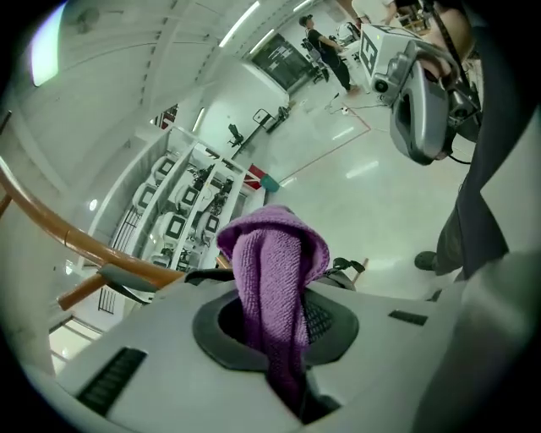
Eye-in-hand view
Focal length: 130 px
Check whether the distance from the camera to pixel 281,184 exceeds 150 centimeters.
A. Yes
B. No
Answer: A
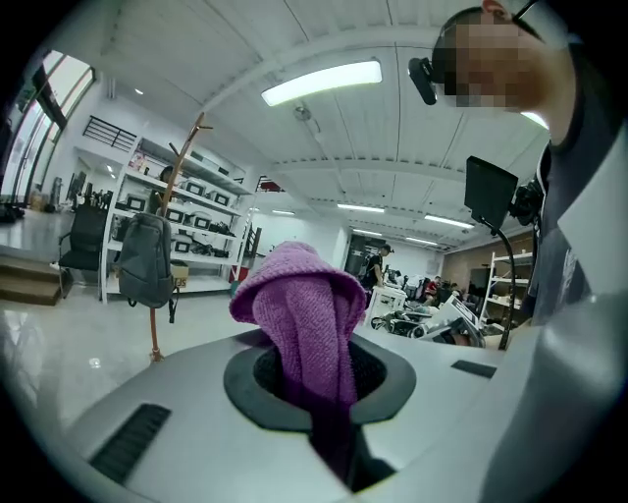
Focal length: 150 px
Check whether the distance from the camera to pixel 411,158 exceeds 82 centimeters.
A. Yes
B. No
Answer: A
